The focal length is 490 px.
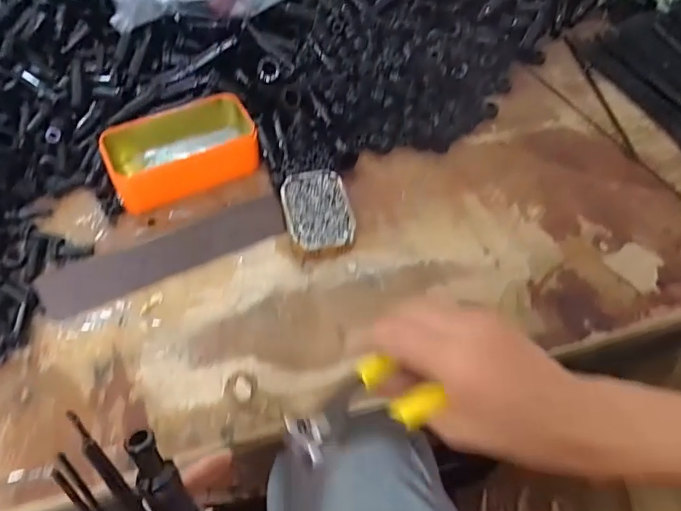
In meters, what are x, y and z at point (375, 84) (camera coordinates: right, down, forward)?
(0.036, -0.180, 0.516)

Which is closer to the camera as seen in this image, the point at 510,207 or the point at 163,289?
the point at 163,289

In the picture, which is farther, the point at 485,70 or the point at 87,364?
the point at 485,70

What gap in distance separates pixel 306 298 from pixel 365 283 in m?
0.054

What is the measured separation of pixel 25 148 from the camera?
0.463 metres

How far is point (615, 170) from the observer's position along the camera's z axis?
506 millimetres

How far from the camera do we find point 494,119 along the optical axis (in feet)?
1.837

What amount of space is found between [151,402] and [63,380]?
7.3cm

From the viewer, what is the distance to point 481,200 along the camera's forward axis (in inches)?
19.32

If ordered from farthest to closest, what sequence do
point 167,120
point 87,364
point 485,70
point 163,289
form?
point 485,70 → point 167,120 → point 163,289 → point 87,364

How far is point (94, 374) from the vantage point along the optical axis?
0.372m

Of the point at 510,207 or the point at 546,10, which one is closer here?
the point at 510,207

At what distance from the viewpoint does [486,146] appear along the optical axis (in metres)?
0.528

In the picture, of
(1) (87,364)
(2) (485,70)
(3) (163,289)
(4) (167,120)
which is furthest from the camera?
(2) (485,70)

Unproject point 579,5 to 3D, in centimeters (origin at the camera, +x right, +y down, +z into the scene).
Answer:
(30.5, -32.1, 65.2)

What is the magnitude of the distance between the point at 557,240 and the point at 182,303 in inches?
13.60

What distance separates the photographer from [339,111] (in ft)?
1.679

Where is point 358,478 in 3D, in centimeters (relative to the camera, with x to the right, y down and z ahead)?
(1.4, 18.3, 40.0)

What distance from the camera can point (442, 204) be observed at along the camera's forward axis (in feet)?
1.595

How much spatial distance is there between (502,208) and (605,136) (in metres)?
0.149

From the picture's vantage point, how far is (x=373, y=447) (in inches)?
16.03

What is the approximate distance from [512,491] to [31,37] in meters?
0.908

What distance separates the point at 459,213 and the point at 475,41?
250 mm
